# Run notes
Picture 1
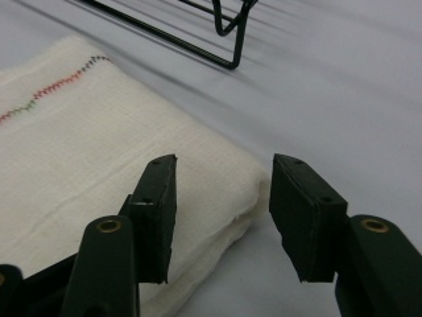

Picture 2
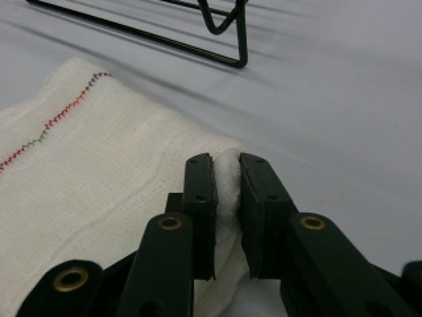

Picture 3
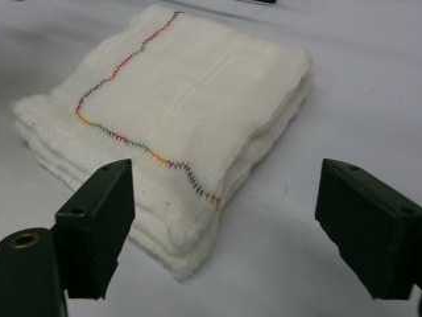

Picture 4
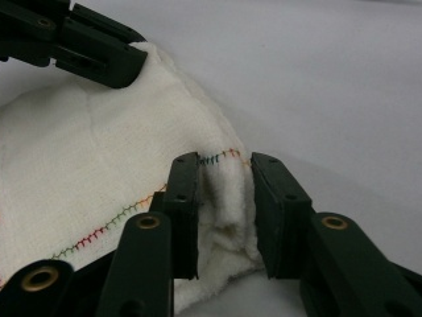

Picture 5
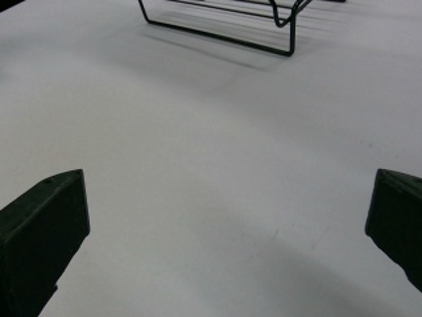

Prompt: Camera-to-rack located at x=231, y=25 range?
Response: Approx. 30.6 cm

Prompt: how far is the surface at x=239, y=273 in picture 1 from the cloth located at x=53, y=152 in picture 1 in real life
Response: Approx. 9.7 cm

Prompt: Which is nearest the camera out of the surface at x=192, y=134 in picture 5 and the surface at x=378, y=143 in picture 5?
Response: The surface at x=378, y=143 in picture 5

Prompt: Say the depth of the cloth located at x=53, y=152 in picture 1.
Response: Approx. 12.6 cm

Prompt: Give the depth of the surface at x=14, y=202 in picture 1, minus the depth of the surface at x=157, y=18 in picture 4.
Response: -8.5 cm

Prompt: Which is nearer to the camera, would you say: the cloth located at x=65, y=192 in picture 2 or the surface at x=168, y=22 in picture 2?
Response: The cloth located at x=65, y=192 in picture 2

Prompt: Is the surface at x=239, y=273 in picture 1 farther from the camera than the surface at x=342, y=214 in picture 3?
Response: Yes

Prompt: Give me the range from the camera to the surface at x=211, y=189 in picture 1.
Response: Approx. 10.7 cm

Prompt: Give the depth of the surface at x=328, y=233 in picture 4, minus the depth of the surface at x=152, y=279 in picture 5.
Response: -8.1 cm

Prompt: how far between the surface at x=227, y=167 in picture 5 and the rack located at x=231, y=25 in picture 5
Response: Approx. 19.1 cm

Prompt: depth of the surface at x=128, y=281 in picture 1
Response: Approx. 5.0 cm

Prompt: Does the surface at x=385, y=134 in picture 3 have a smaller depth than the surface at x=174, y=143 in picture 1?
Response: No

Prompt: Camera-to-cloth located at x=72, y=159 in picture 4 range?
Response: Approx. 12.3 cm

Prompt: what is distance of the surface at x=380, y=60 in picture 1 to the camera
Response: Approx. 18.5 cm

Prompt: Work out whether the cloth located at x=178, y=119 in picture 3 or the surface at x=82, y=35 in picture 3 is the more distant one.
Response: The surface at x=82, y=35 in picture 3

